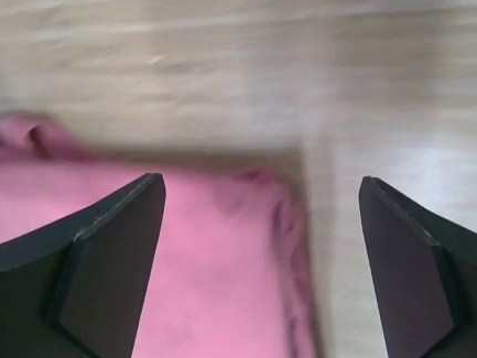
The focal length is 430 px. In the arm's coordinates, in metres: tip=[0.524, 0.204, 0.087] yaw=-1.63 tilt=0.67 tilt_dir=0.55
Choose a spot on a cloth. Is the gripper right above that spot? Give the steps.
Cloth: pixel (225, 329)
Spot straight below the gripper: (314, 130)
Error right in the image ≈ -0.045 m
Error up in the image ≈ -0.127 m
Image right, in the arm's axes = (cos(yaw), sin(yaw)) = (cos(-1.63), sin(-1.63)) = (-0.059, -0.998)
Image up, in the arm's axes = (-sin(yaw), cos(yaw)) = (0.998, -0.059)
Move = error right · image right + error up · image up = -0.045 · (-0.059, -0.998) + (-0.127) · (0.998, -0.059) = (-0.124, 0.052) m
New position = tip + move = (0.524, 0.204) + (-0.124, 0.052) = (0.400, 0.256) m
Distance to move = √((-0.124)² + 0.052²) = 0.134 m
Lined up (within 0.02 m)? 0.134 ≥ 0.02, so no
